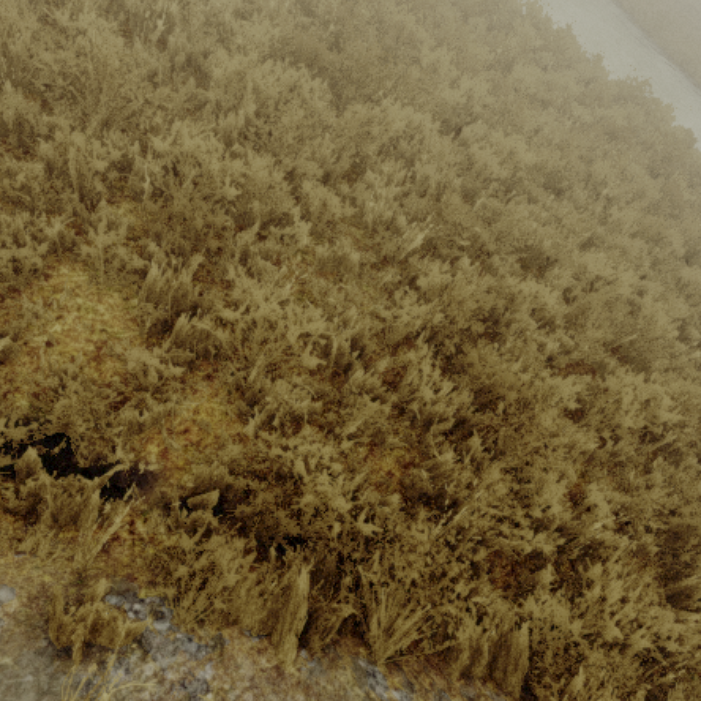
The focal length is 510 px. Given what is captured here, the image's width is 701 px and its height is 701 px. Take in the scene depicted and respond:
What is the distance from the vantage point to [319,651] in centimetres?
246

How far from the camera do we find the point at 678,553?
391 centimetres

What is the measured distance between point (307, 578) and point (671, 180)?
9608 millimetres

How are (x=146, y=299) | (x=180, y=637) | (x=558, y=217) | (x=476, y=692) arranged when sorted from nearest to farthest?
(x=180, y=637) < (x=476, y=692) < (x=146, y=299) < (x=558, y=217)

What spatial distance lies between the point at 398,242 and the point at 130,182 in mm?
2275

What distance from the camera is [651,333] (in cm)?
553

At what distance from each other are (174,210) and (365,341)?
1608 mm

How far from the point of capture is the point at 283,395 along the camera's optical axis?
3.27m

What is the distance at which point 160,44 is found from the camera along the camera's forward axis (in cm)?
551

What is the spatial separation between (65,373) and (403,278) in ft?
9.19

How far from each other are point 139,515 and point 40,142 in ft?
9.25

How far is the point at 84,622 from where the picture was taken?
74.1 inches

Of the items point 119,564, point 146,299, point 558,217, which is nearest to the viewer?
point 119,564

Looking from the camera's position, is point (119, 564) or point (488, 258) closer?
point (119, 564)

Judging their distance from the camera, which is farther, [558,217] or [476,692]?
[558,217]

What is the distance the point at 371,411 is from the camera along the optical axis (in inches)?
127

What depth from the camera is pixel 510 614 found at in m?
2.94

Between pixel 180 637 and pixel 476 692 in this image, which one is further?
pixel 476 692

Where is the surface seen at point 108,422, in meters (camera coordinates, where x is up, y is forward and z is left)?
(-0.41, 2.94, 1.34)

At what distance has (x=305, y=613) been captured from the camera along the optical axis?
2.36 meters

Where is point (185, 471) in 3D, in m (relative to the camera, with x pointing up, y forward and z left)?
(-0.74, 3.09, 0.98)

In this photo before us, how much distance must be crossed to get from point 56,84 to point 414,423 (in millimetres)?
3746

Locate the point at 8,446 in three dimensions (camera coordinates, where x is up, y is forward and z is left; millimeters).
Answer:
(-524, 2843, 1814)
